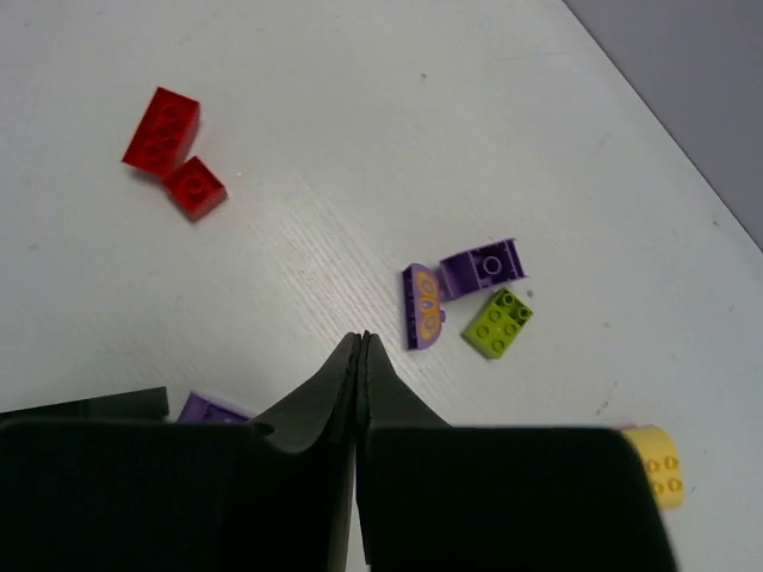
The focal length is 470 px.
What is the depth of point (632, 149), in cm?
43.0
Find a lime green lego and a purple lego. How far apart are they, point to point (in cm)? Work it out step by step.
Lime green lego: at (494, 328), depth ≈ 36.0 cm
Purple lego: at (425, 316), depth ≈ 33.8 cm
Gap in the image plane ≈ 5.6 cm
Depth gap = 36.0 - 33.8 = 2.2 cm
Distance = sqrt(gap in the image plane^2 + depth gap^2) = sqrt(5.6^2 + 2.2^2) = 6.0 cm
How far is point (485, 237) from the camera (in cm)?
39.0
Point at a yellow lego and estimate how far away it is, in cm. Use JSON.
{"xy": [658, 452], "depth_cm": 34.9}
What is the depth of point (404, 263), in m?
0.375
